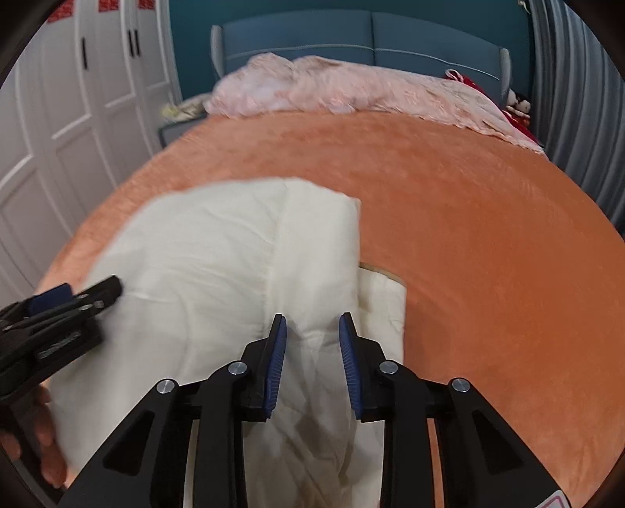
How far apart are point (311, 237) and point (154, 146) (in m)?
1.682

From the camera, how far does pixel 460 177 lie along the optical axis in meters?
0.426

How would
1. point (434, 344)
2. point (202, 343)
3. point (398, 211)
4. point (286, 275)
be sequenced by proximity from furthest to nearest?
1. point (398, 211)
2. point (434, 344)
3. point (286, 275)
4. point (202, 343)

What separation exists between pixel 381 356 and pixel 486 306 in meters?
0.214

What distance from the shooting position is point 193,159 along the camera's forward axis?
0.546 metres

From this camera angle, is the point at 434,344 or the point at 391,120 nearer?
the point at 434,344

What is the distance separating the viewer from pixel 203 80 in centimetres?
120.6

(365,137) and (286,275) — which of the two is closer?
(286,275)

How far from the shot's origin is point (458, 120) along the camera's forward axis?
0.796 metres

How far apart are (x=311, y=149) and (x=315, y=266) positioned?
0.485 meters

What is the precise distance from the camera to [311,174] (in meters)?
0.432

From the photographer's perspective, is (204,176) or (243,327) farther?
(204,176)

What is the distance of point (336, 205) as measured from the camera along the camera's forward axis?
0.149m

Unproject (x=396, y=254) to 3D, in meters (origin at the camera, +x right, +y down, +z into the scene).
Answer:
(0.099, -0.008, 0.278)

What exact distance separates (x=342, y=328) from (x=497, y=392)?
0.187 meters

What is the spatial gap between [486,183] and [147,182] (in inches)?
31.84

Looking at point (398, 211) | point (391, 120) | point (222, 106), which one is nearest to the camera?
point (398, 211)

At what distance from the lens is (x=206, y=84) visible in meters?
1.223

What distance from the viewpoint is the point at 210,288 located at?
0.382 feet

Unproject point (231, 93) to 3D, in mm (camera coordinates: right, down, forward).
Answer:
(-392, -796, 885)

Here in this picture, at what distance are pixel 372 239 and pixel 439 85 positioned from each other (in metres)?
1.093

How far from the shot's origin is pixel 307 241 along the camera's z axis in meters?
0.133

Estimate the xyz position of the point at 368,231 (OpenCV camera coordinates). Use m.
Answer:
(0.071, -0.040, 0.310)
